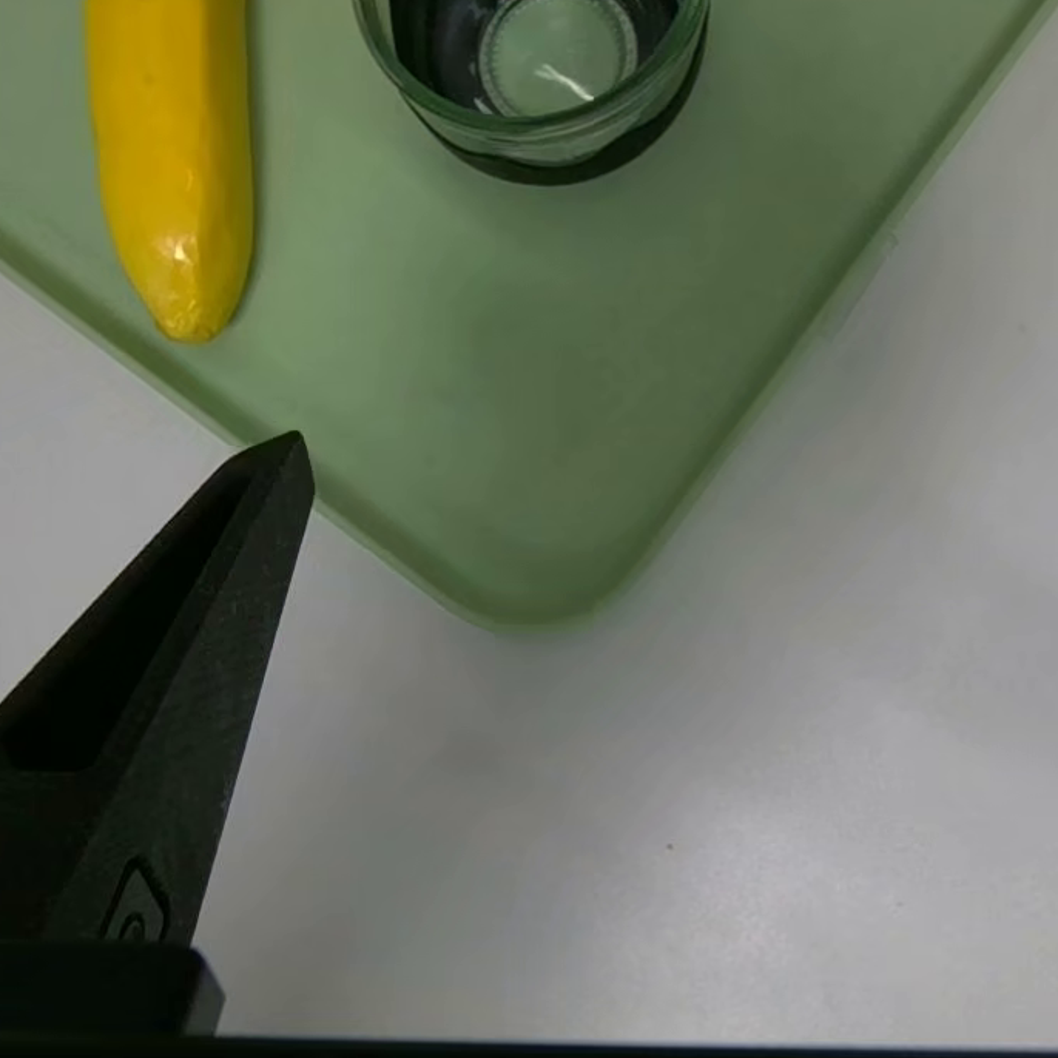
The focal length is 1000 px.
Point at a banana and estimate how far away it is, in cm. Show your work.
Pixel: (170, 138)
Opposite edges: (95, 149), (252, 145)
Size in the image = sqrt((252 - 95)^2 + (149 - 145)^2) = 157 px
Actual size ≈ 3.6 cm
Distance from the camera = focal length * actual size / size in the image = 1000 * 3.6 / 157 = 22.9 cm
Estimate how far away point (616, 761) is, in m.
0.260
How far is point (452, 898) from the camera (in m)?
0.264
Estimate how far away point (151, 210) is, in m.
0.237
